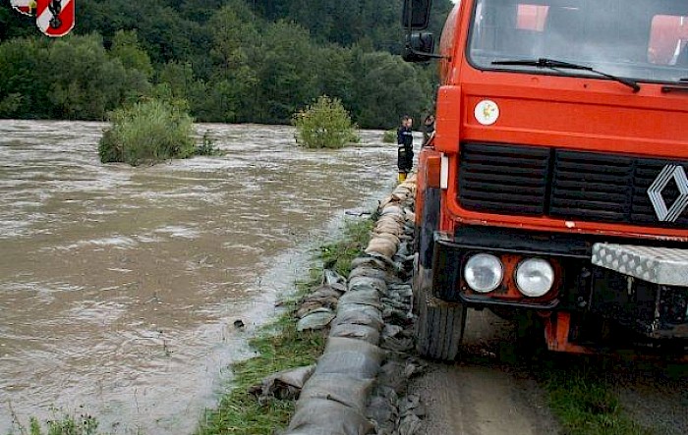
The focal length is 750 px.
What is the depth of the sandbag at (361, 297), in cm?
550.8
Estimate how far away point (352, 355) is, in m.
4.27
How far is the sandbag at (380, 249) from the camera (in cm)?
737.9
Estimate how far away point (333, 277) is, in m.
6.79
